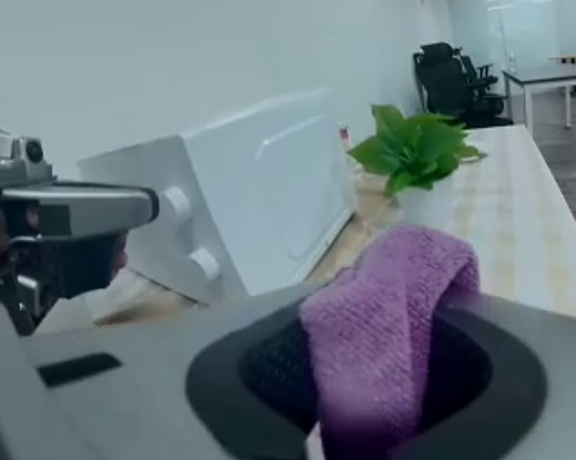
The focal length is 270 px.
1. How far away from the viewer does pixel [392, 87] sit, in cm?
230.5 cm
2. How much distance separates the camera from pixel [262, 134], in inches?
12.6 in
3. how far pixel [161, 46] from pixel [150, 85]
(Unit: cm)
15.4 cm
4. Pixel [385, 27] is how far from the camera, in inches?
81.2 in
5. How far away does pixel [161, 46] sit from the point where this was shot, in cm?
83.8 cm
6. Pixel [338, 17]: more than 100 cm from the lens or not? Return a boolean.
true
